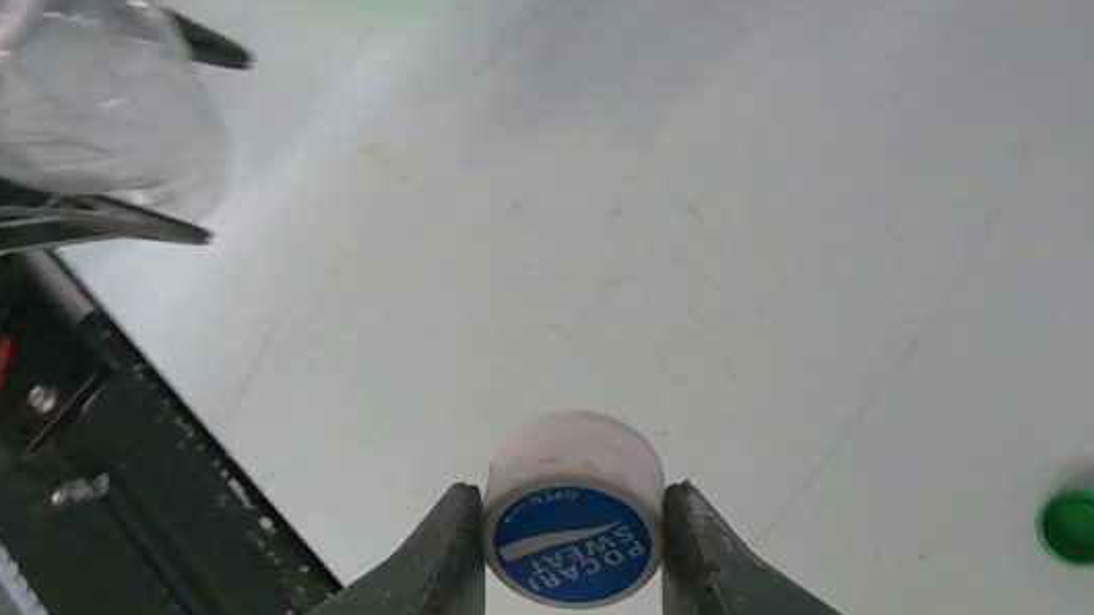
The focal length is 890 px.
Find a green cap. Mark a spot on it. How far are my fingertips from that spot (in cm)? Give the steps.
Where the fingertips would meet: at (574, 498), depth: about 14.9 cm
Green cap: at (1078, 514), depth: about 34.4 cm
Forward = object depth - fingertip depth = 34.4 - 14.9 = 19.5 cm
Right of the fingertips: about 19.5 cm
Down from the fingertips: about 3.0 cm
Straight-line distance = sqrt(forward^2 + right^2 + down^2) = sqrt(19.5^2 + 19.5^2 + 3.0^2) = 27.7 cm
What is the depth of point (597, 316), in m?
0.42
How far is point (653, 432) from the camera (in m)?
0.40
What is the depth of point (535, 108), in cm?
45.5
